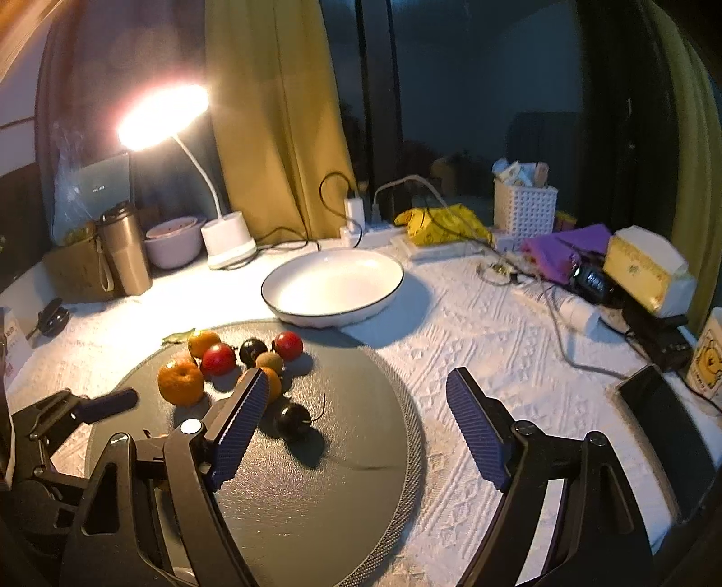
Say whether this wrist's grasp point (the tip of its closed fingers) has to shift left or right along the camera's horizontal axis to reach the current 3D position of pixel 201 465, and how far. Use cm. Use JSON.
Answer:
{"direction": "left", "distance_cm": 4.5}

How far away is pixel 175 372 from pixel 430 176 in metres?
0.593

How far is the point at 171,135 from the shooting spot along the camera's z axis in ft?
1.058

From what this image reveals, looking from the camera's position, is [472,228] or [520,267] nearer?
[520,267]

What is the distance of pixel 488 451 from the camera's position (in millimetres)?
70

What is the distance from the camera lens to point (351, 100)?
46.5 centimetres

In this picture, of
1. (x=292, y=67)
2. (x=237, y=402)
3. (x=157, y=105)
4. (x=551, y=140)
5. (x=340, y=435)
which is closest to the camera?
(x=237, y=402)

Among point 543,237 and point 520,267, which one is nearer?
point 520,267

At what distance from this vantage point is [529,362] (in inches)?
8.67

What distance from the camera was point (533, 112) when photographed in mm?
494

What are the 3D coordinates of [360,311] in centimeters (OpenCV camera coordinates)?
(0.3, 1.7, 27.7)

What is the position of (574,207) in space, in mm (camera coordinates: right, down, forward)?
(692, -281, 654)

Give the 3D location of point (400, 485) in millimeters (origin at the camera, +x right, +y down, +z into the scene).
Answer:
(27, 121, 145)

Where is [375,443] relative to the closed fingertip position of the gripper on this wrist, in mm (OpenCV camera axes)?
(12, 67, 46)

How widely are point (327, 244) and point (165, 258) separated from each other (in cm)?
33.5

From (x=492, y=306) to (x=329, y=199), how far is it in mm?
355

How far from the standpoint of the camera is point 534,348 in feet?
0.766

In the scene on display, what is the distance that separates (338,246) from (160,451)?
485mm

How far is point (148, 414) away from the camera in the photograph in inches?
7.57

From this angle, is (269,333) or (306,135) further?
(306,135)

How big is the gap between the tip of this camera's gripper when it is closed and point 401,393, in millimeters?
100

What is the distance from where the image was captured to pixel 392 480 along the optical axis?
0.489 feet

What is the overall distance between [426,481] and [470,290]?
253mm

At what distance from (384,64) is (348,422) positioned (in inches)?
23.83

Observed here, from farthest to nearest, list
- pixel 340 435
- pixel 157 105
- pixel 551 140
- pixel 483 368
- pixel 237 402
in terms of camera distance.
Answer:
1. pixel 551 140
2. pixel 157 105
3. pixel 483 368
4. pixel 340 435
5. pixel 237 402

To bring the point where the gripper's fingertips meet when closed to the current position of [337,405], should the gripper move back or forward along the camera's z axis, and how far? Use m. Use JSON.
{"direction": "forward", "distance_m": 0.079}

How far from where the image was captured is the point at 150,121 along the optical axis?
27.1 cm
